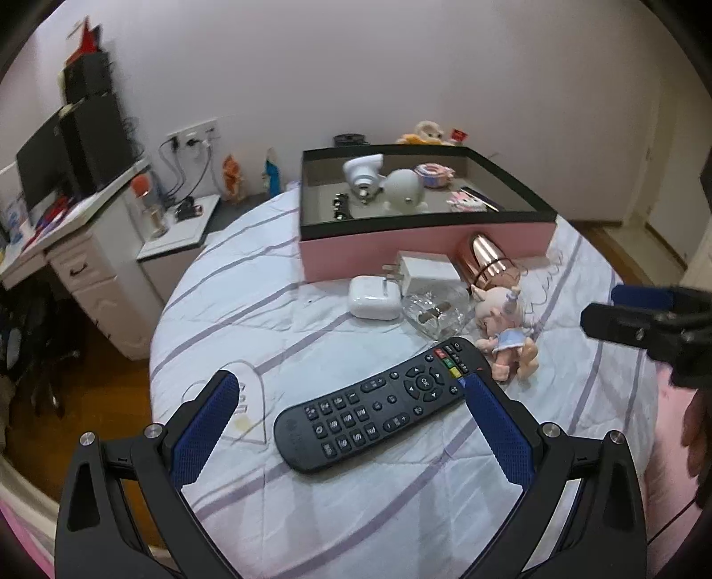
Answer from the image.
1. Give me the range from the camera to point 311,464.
12.6 centimeters
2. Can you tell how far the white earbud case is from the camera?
21.1 centimeters
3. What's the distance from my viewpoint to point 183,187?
101.5 centimeters
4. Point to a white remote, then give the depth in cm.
I can't answer that: there isn't a white remote in the photo.
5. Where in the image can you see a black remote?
378,405
